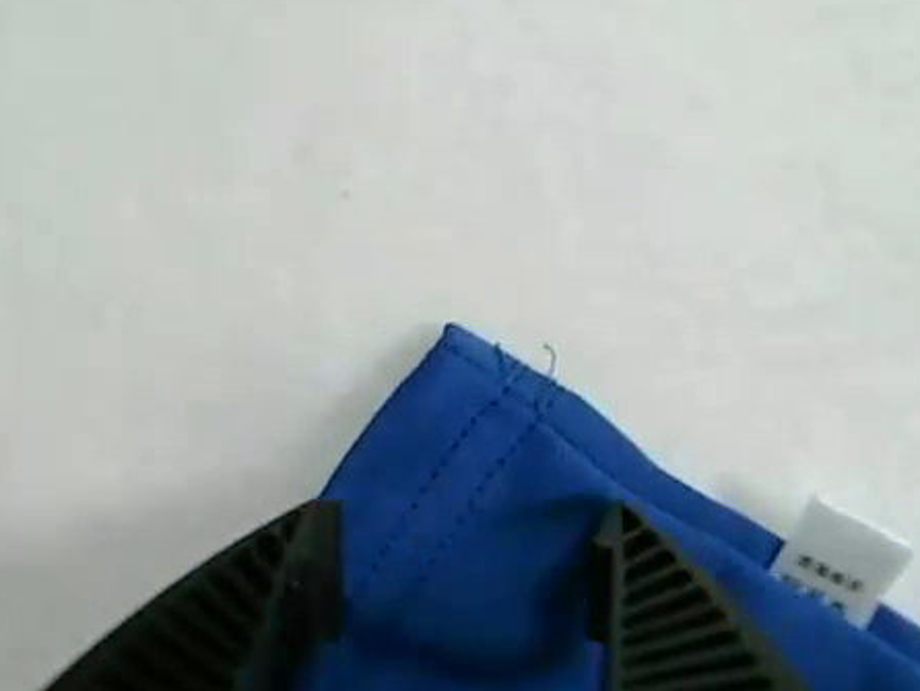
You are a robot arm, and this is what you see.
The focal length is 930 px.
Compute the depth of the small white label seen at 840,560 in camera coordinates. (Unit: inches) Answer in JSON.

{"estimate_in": 5.4}

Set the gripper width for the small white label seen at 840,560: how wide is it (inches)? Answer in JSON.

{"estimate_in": 0.6}

